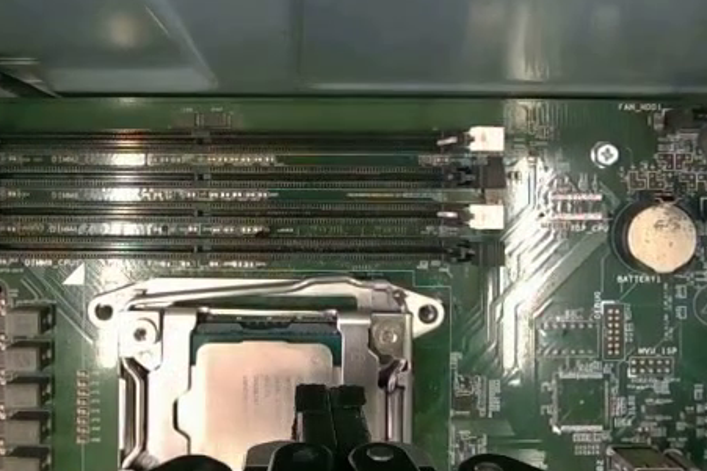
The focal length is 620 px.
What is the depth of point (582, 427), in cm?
18.0
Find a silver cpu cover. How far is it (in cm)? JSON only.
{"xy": [218, 354], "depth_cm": 17.4}
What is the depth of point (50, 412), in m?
0.180
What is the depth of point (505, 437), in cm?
18.0
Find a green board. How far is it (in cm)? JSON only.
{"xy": [569, 354], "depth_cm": 18.1}
